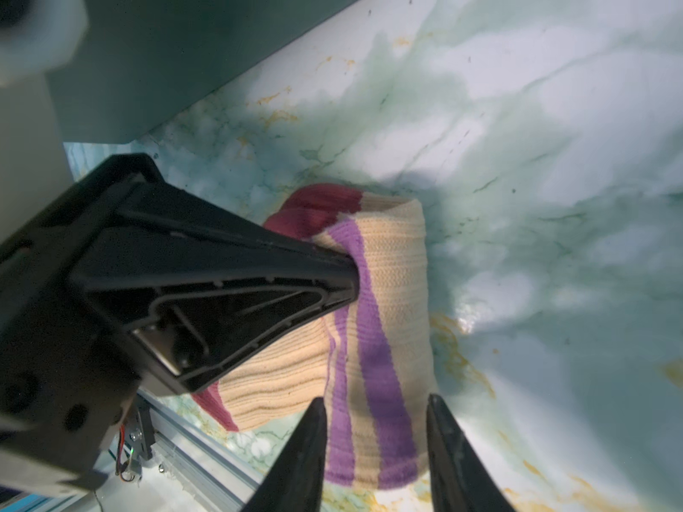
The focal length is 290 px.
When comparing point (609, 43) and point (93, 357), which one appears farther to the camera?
point (93, 357)

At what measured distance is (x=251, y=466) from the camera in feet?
0.78

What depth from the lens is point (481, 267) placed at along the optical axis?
0.10 metres

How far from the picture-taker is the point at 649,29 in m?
0.06

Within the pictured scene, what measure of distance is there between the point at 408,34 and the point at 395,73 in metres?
0.01

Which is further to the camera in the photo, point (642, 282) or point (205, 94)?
point (205, 94)

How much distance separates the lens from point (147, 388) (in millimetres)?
121

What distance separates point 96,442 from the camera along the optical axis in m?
0.10

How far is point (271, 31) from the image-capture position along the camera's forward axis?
12.3 cm

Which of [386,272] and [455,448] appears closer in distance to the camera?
[455,448]

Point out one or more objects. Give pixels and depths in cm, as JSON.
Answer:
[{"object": "striped cuff", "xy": [385, 434], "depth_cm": 9.7}, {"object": "fabric", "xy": [391, 290], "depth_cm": 9.6}]

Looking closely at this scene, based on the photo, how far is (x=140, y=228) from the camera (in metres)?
0.10

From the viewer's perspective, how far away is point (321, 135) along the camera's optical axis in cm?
13.6

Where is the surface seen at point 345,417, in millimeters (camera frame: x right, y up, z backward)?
(2, -54, -103)

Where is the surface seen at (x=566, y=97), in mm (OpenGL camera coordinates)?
(66, 43, -76)

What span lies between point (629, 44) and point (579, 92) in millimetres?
14

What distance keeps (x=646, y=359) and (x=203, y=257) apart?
0.441 feet

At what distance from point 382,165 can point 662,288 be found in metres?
0.10
